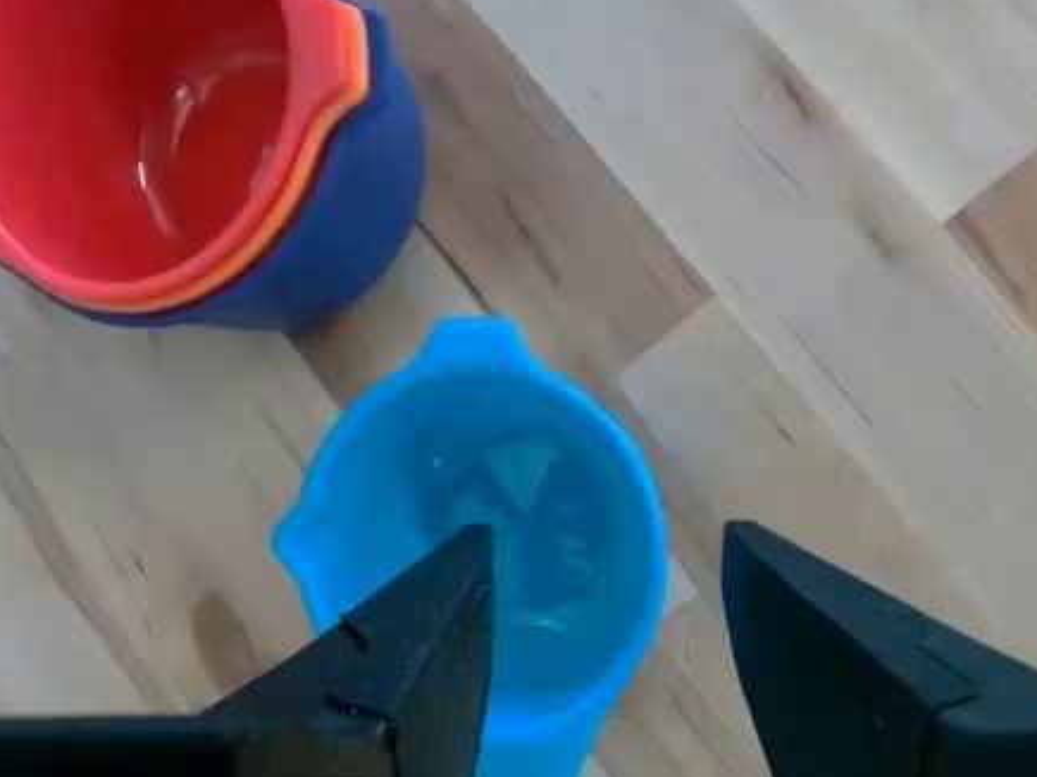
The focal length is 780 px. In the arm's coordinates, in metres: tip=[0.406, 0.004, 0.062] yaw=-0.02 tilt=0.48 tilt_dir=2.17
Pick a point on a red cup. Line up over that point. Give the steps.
Red cup: pixel (82, 132)
Spot straight below the gripper: (649, 531)
Gap right in the image ≈ -0.122 m
Gap up in the image ≈ 0.082 m
Image right, in the arm's axes = (cos(yaw), sin(yaw)) = (cos(-0.02), sin(-0.02)) = (1.000, -0.020)
Image up, in the arm's axes = (-sin(yaw), cos(yaw)) = (0.020, 1.000)
Move = gap right · image right + gap up · image up = -0.122 · (1.000, -0.020) + 0.082 · (0.020, 1.000) = (-0.120, 0.084) m
Target = tip + move = (0.406, 0.004) + (-0.120, 0.084) = (0.286, 0.088) m
Length of the move = √((-0.120)² + 0.084²) = 0.146 m
Lined up before moving (within 0.02 m)? 0.146 ≥ 0.02, so no
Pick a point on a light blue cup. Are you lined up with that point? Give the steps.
Light blue cup: pixel (473, 444)
Spot straight below the gripper: (649, 531)
Gap right in the image ≈ -0.040 m
Gap up in the image ≈ 0.014 m
Image right, in the arm's axes = (cos(yaw), sin(yaw)) = (cos(-0.02), sin(-0.02)) = (1.000, -0.020)
Image up, in the arm's axes = (-sin(yaw), cos(yaw)) = (0.020, 1.000)
Move = gap right · image right + gap up · image up = -0.040 · (1.000, -0.020) + 0.014 · (0.020, 1.000) = (-0.040, 0.015) m
Target = tip + move = (0.406, 0.004) + (-0.040, 0.015) = (0.366, 0.019) m
Length of the move = √((-0.040)² + 0.015²) = 0.043 m
Lined up (within 0.02 m)? 0.043 ≥ 0.02, so no
